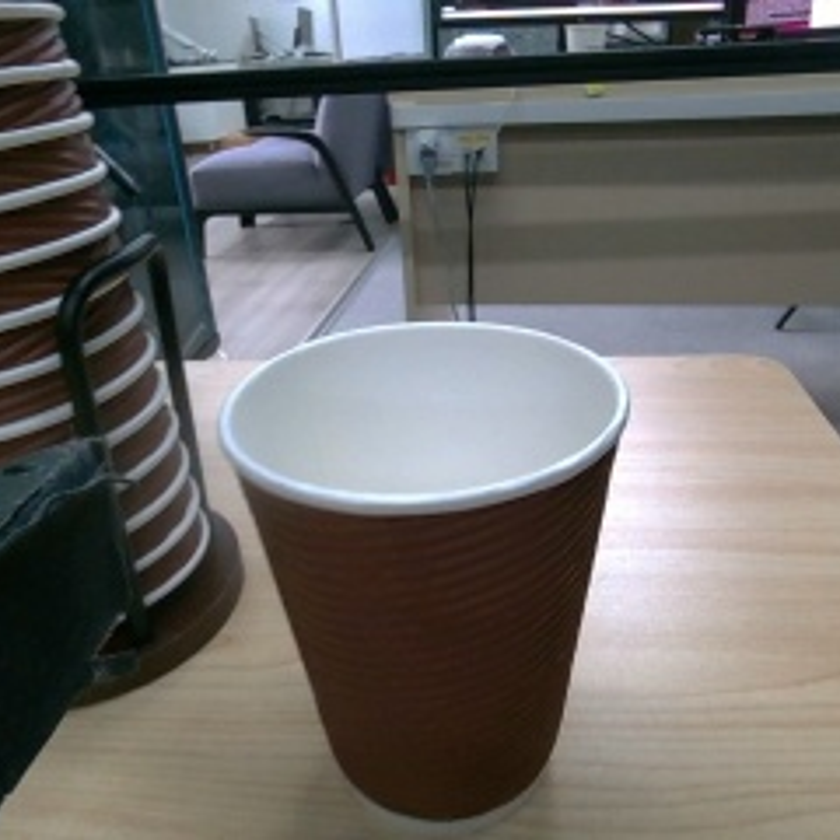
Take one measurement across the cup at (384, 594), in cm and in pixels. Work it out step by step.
True span ≈ 12.1 cm
Edge pixels: (344, 776), (445, 325)
Apparent span = √((445 - 344)² + (776 - 325)²) = 462 px
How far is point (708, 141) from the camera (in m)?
1.389
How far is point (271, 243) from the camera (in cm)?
352.5
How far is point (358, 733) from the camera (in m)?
0.178
